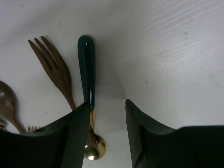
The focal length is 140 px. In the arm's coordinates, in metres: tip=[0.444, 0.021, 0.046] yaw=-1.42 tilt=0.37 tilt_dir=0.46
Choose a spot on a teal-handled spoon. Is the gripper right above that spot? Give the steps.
Teal-handled spoon: at (86, 66)
Going straight down, the gripper lands at: (109, 95)
Gap right in the image ≈ -0.020 m
Gap up in the image ≈ 0.040 m
Image right, in the arm's axes = (cos(yaw), sin(yaw)) = (cos(-1.42), sin(-1.42)) = (0.150, -0.989)
Image up, in the arm's axes = (-sin(yaw), cos(yaw)) = (0.989, 0.150)
Move = gap right * image right + gap up * image up = -0.020 * (0.150, -0.989) + 0.040 * (0.989, 0.150) = (0.037, 0.026) m
Target = tip + move = (0.444, 0.021) + (0.037, 0.026) = (0.481, 0.047) m
Distance to move = sqrt(0.037^2 + 0.026^2) = 0.045 m
Lined up (within 0.02 m)? 0.045 >= 0.02, so no
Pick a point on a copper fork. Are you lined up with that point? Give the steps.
Copper fork: at (57, 70)
Going straight down, the gripper lands at: (109, 95)
Gap right in the image ≈ -0.055 m
Gap up in the image ≈ 0.033 m
Image right, in the arm's axes = (cos(yaw), sin(yaw)) = (cos(-1.42), sin(-1.42)) = (0.150, -0.989)
Image up, in the arm's axes = (-sin(yaw), cos(yaw)) = (0.989, 0.150)
Move = gap right * image right + gap up * image up = -0.055 * (0.150, -0.989) + 0.033 * (0.989, 0.150) = (0.024, 0.059) m
Target = tip + move = (0.444, 0.021) + (0.024, 0.059) = (0.468, 0.080) m
Distance to move = sqrt(0.024^2 + 0.059^2) = 0.064 m
Lined up (within 0.02 m)? 0.064 >= 0.02, so no
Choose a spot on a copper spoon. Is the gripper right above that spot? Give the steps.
Copper spoon: at (7, 102)
Going straight down, the gripper lands at: (109, 95)
Gap right in the image ≈ -0.131 m
Gap up in the image ≈ -0.011 m
Image right, in the arm's axes = (cos(yaw), sin(yaw)) = (cos(-1.42), sin(-1.42)) = (0.150, -0.989)
Image up, in the arm's axes = (-sin(yaw), cos(yaw)) = (0.989, 0.150)
Move = gap right * image right + gap up * image up = -0.131 * (0.150, -0.989) + (-0.011) * (0.989, 0.150) = (-0.031, 0.128) m
Target = tip + move = (0.444, 0.021) + (-0.031, 0.128) = (0.413, 0.149) m
Distance to move = sqrt((-0.031)^2 + 0.128^2) = 0.132 m
Lined up (within 0.02 m)? 0.132 >= 0.02, so no
